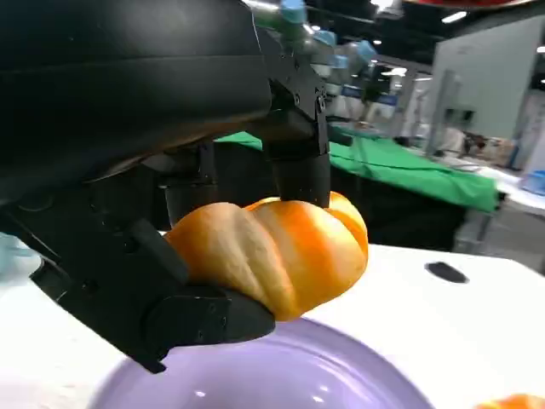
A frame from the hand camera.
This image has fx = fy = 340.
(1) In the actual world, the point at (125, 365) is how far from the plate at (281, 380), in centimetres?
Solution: About 10.3 cm
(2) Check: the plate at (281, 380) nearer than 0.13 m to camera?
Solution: No
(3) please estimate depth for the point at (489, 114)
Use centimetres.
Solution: About 109.5 cm
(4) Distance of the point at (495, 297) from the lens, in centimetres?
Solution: About 44.1 cm
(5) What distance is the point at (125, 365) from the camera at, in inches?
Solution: About 7.9 in
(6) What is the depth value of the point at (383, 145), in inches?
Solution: About 47.0 in
